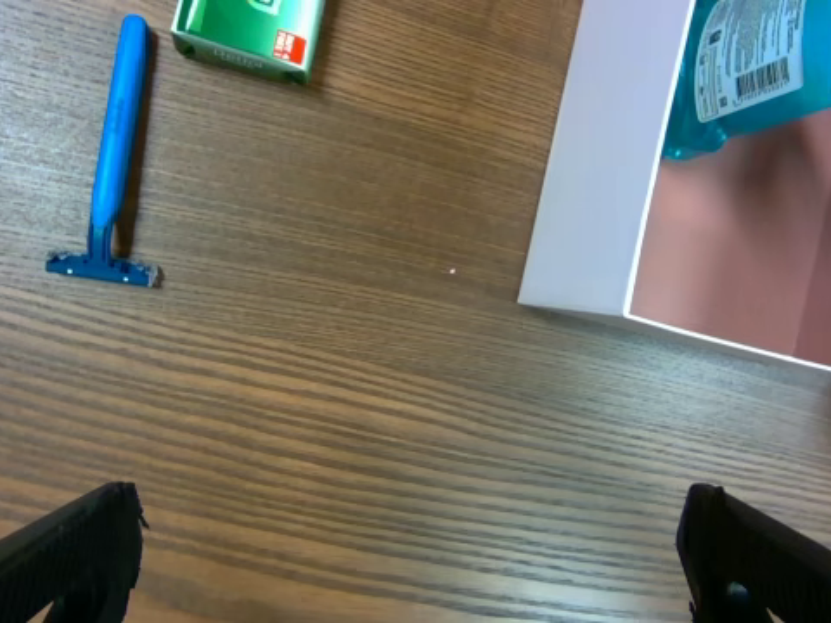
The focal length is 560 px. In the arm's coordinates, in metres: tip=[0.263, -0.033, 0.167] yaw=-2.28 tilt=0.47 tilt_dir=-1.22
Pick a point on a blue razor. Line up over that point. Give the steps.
Blue razor: pixel (94, 265)
Spot straight below the gripper: (320, 363)
Offset right in the picture: about -0.096 m
Offset up in the picture: about 0.046 m
Picture right, in the arm's axes = (cos(yaw), sin(yaw)) = (cos(-2.28), sin(-2.28)) = (-0.651, -0.759)
Picture up, in the arm's axes = (-sin(yaw), cos(yaw)) = (0.759, -0.651)
Move = offset right * picture right + offset up * picture up = -0.096 * (-0.651, -0.759) + 0.046 * (0.759, -0.651) = (0.097, 0.043) m
Target = tip + move = (0.263, -0.033) + (0.097, 0.043) = (0.360, 0.010) m
Distance to move = sqrt(0.097^2 + 0.043^2) = 0.106 m
Lined up already (within 0.02 m)? 0.106 >= 0.02, so no
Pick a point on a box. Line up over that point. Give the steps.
Box: pixel (776, 248)
Spot straight below the gripper: (320, 363)
Offset right in the picture: about 0.270 m
Offset up in the picture: about 0.062 m
Picture right, in the arm's axes = (cos(yaw), sin(yaw)) = (cos(-2.28), sin(-2.28)) = (-0.651, -0.759)
Picture up, in the arm's axes = (-sin(yaw), cos(yaw)) = (0.759, -0.651)
Move = offset right * picture right + offset up * picture up = 0.270 * (-0.651, -0.759) + 0.062 * (0.759, -0.651) = (-0.129, -0.245) m
Target = tip + move = (0.263, -0.033) + (-0.129, -0.245) = (0.134, -0.278) m
Distance to move = sqrt((-0.129)^2 + (-0.245)^2) = 0.277 m
Lined up already (within 0.02 m)? 0.277 >= 0.02, so no
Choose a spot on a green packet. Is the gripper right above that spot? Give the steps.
Green packet: pixel (257, 35)
Spot straight below the gripper: (320, 363)
Offset right in the picture: about -0.028 m
Offset up in the picture: about 0.142 m
Picture right, in the arm's axes = (cos(yaw), sin(yaw)) = (cos(-2.28), sin(-2.28)) = (-0.651, -0.759)
Picture up, in the arm's axes = (-sin(yaw), cos(yaw)) = (0.759, -0.651)
Move = offset right * picture right + offset up * picture up = -0.028 * (-0.651, -0.759) + 0.142 * (0.759, -0.651) = (0.126, -0.071) m
Target = tip + move = (0.263, -0.033) + (0.126, -0.071) = (0.389, -0.104) m
Distance to move = sqrt(0.126^2 + (-0.071)^2) = 0.145 m
Lined up (within 0.02 m)? 0.145 >= 0.02, so no
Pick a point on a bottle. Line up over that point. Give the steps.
Bottle: pixel (786, 59)
Spot straight below the gripper: (320, 363)
Offset right in the picture: about 0.177 m
Offset up in the picture: about 0.129 m
Picture right, in the arm's axes = (cos(yaw), sin(yaw)) = (cos(-2.28), sin(-2.28)) = (-0.651, -0.759)
Picture up, in the arm's axes = (-sin(yaw), cos(yaw)) = (0.759, -0.651)
Move = offset right * picture right + offset up * picture up = 0.177 * (-0.651, -0.759) + 0.129 * (0.759, -0.651) = (-0.017, -0.218) m
Target = tip + move = (0.263, -0.033) + (-0.017, -0.218) = (0.246, -0.251) m
Distance to move = sqrt((-0.017)^2 + (-0.218)^2) = 0.219 m
Lined up already (within 0.02 m)? 0.219 >= 0.02, so no
